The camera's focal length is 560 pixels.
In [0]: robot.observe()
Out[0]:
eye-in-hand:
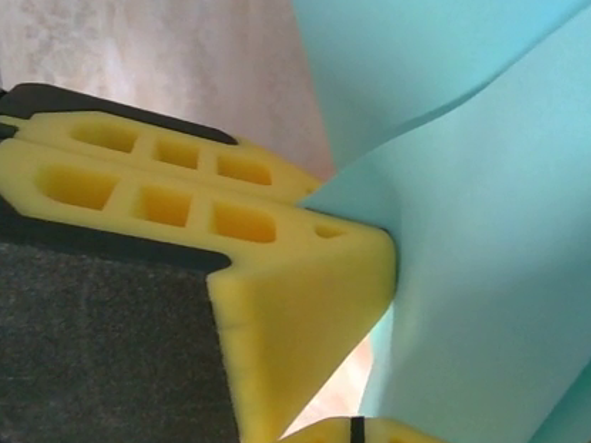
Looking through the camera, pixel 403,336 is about 96 mm away.
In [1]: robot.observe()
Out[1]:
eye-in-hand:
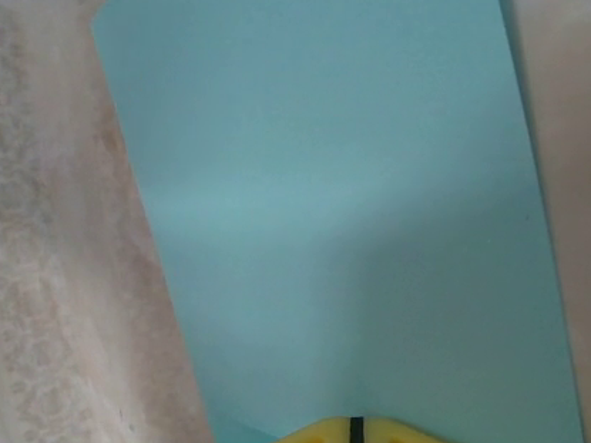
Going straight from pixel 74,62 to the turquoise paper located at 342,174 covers 128 mm.
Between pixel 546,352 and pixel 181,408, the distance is 122 mm.
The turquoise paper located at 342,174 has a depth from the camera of 85 mm.
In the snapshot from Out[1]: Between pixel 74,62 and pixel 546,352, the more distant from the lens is pixel 74,62.
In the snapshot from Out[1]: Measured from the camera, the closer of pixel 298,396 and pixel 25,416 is pixel 298,396.
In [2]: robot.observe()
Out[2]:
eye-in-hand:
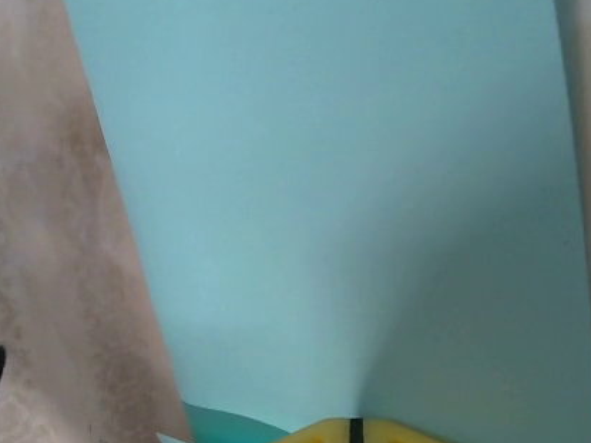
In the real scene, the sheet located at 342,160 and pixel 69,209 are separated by 118 mm, point to point.
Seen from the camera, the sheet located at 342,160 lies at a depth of 87 mm.
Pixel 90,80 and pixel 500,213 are 114 mm apart.
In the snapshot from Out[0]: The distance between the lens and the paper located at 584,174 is 66 mm.
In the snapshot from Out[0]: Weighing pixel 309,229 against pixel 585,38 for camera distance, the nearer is pixel 585,38.
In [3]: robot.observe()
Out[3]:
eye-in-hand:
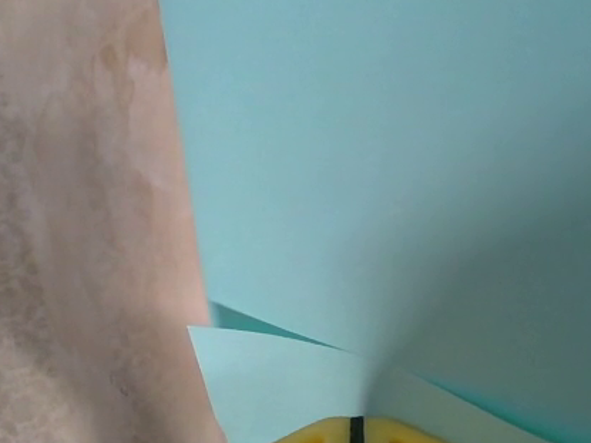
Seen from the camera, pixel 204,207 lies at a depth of 125 mm.
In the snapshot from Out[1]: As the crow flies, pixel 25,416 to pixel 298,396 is 357 mm.
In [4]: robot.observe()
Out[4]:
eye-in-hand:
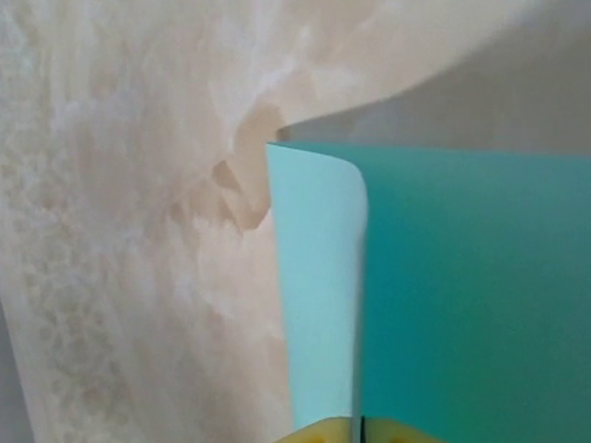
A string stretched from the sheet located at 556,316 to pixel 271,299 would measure 80 mm.
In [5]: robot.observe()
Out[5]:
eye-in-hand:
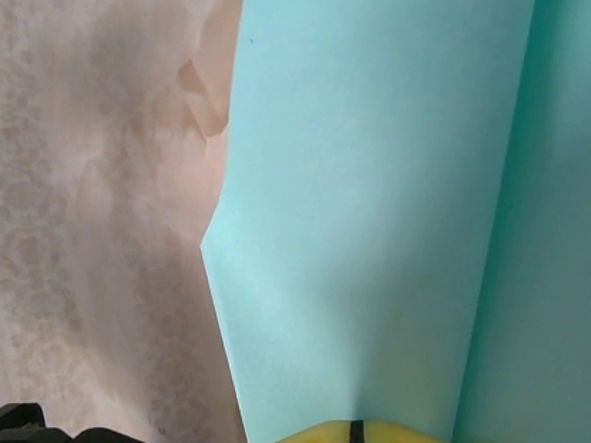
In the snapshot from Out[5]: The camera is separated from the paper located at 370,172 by 91 mm.
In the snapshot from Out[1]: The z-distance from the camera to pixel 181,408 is 162 mm.
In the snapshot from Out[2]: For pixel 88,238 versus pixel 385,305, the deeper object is pixel 88,238.
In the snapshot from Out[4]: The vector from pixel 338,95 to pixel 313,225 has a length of 32 mm.
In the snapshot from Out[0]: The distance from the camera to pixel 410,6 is 91 mm.
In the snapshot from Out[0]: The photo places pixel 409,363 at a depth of 95 mm.
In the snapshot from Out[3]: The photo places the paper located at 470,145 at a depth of 71 mm.
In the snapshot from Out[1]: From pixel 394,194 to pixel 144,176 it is 77 mm.
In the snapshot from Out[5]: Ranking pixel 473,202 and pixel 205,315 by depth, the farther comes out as pixel 205,315.
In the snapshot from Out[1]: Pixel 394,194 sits 78 mm from the camera.
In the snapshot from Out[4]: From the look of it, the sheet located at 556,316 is 81 mm from the camera.
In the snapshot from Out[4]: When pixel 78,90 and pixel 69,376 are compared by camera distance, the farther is pixel 69,376.
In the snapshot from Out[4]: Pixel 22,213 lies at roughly 398 mm from the camera.
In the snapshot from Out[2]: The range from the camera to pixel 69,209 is 177 mm.
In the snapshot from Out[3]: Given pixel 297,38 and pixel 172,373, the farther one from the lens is pixel 172,373.
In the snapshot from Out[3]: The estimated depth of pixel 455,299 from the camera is 77 mm.
